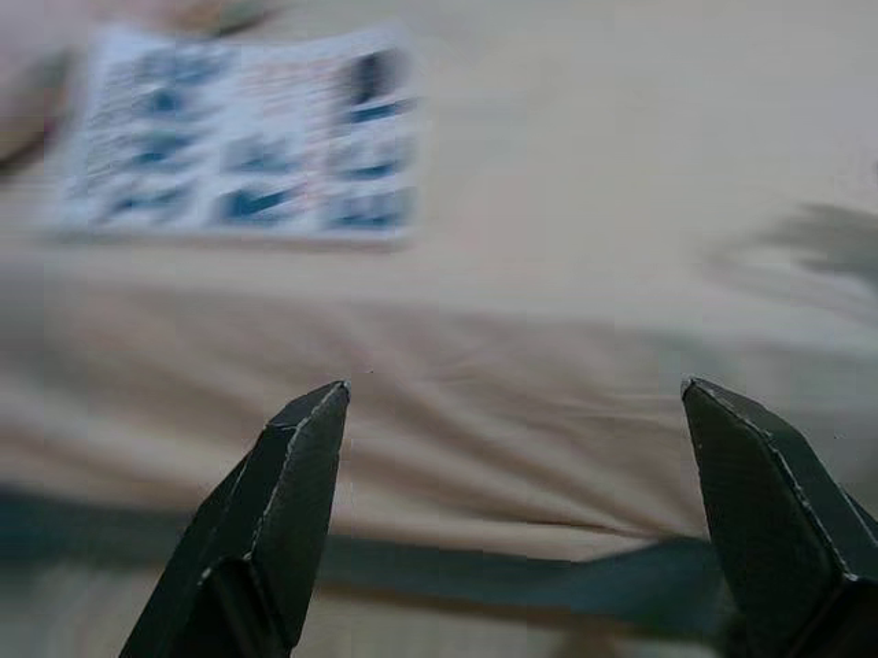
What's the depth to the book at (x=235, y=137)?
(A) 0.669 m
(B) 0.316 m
B
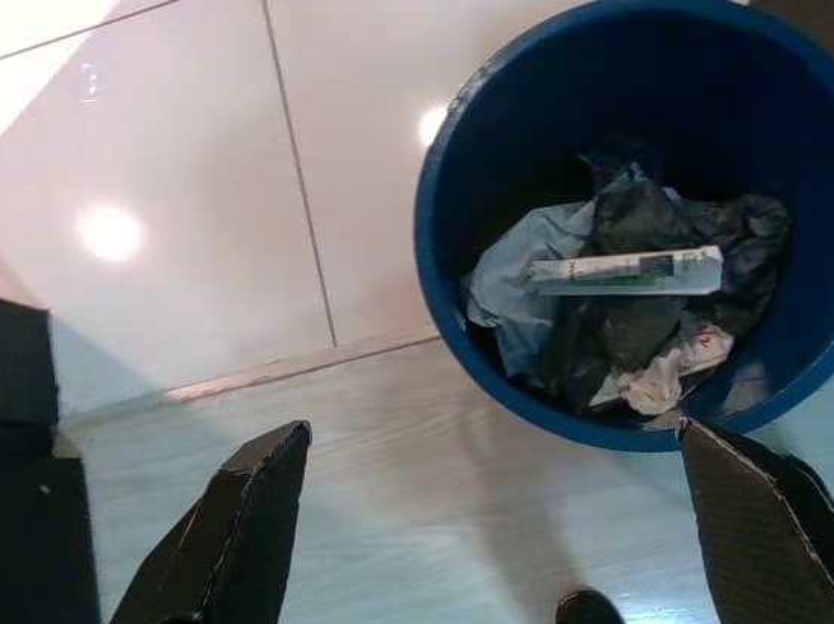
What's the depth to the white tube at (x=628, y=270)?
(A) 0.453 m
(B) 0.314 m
A
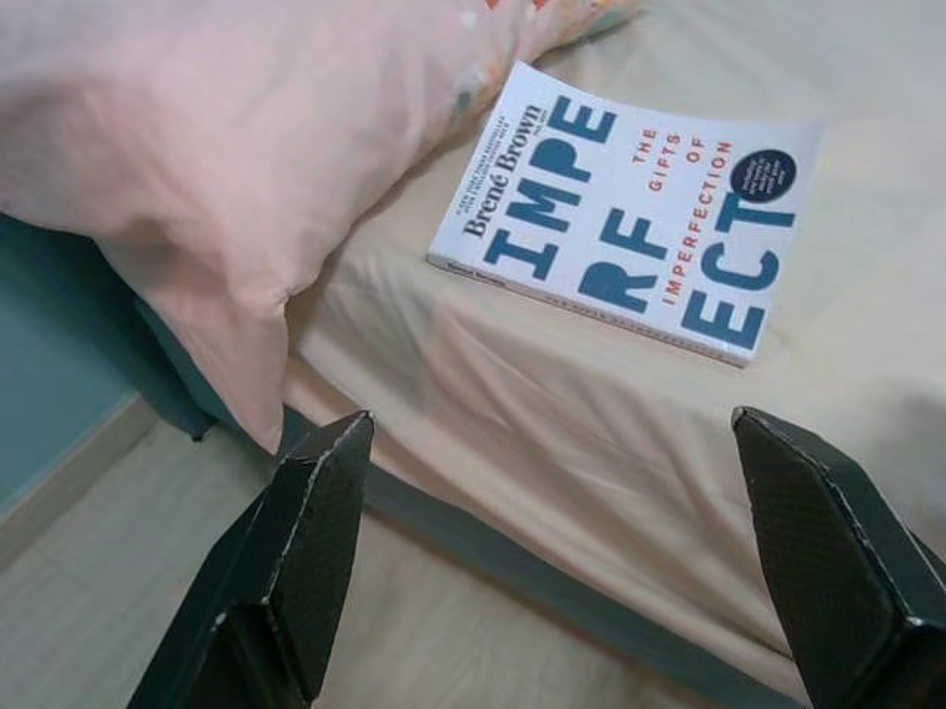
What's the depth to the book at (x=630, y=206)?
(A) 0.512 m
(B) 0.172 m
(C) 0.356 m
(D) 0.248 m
C
